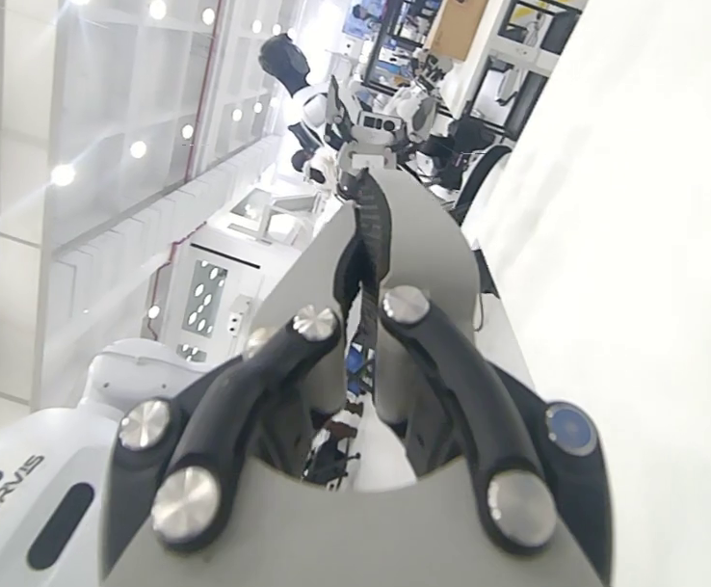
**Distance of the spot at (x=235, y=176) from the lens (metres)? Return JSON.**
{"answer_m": 5.90}

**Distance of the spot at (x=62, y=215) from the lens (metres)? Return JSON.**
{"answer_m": 4.17}

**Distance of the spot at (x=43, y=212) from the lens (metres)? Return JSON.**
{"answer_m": 3.71}

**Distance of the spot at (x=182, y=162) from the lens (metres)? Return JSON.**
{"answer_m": 5.38}

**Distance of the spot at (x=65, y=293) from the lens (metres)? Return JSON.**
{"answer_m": 4.40}

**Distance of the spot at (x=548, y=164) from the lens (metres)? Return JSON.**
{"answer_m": 0.52}

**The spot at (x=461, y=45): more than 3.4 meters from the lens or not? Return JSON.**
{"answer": false}

